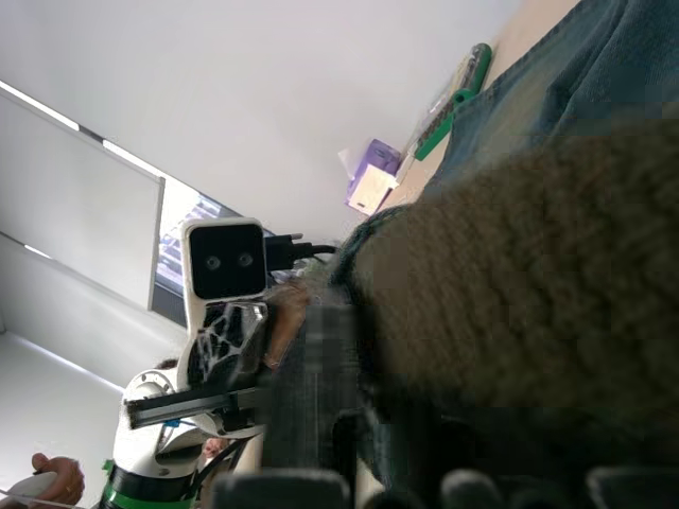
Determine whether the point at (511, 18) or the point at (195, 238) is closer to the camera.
point at (195, 238)
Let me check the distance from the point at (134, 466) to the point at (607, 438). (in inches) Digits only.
11.2
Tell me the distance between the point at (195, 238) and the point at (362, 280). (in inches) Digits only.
6.0
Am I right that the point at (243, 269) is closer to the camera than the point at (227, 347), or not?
Nope
